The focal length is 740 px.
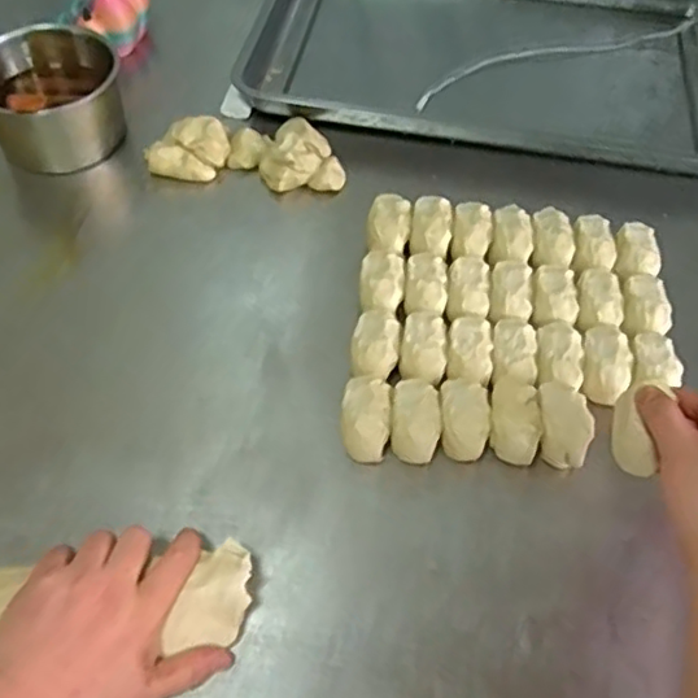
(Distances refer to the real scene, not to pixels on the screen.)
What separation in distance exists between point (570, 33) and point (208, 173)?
1.988ft

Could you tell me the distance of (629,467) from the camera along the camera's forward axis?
55.6 cm

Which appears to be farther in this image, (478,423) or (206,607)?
(478,423)

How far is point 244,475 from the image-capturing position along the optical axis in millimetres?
616

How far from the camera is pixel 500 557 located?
0.58 metres

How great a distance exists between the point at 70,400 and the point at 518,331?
16.13 inches

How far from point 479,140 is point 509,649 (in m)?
0.57

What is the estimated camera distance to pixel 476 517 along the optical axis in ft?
1.97

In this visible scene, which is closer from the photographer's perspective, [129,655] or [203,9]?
[129,655]

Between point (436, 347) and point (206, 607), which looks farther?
point (436, 347)

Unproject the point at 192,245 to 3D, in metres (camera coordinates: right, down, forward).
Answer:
(-0.169, -0.111, 0.796)

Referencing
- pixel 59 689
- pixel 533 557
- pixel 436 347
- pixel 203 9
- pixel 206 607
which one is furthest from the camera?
pixel 203 9

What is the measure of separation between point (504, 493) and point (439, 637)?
135mm

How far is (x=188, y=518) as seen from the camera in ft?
1.94

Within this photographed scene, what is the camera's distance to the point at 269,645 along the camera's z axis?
0.54 m

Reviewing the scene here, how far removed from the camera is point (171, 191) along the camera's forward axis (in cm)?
85.5

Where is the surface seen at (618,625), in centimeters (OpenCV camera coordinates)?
(20.1, 20.6, 54.6)

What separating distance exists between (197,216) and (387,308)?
0.27 m

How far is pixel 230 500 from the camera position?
604 mm

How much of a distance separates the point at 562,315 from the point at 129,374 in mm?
406

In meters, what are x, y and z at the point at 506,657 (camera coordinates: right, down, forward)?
(0.114, 0.222, 0.530)

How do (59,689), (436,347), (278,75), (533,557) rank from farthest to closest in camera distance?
1. (278,75)
2. (436,347)
3. (533,557)
4. (59,689)

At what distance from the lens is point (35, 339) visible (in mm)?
708
